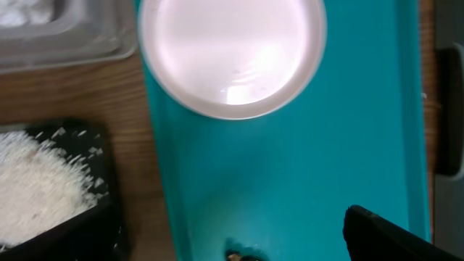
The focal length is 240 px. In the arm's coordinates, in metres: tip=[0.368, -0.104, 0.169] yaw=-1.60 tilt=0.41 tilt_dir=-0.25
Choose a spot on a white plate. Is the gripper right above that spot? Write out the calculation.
White plate: pixel (234, 50)
Where the gripper would land: (217, 151)
Offset right in the picture ≈ 0.018 m
Offset up in the picture ≈ 0.113 m
Picture right, in the arm's axes = (cos(yaw), sin(yaw)) = (cos(-1.60), sin(-1.60)) = (-0.029, -1.000)
Picture up, in the arm's axes = (-sin(yaw), cos(yaw)) = (1.000, -0.029)
Move = offset right × picture right + offset up × picture up = 0.018 × (-0.029, -1.000) + 0.113 × (1.000, -0.029) = (0.112, -0.021) m
Goal = tip + move = (0.368, -0.104) + (0.112, -0.021) = (0.480, -0.125) m
Distance to move = √(0.112² + (-0.021)²) = 0.114 m
Lined up (within 0.02 m)? 0.114 ≥ 0.02, so no
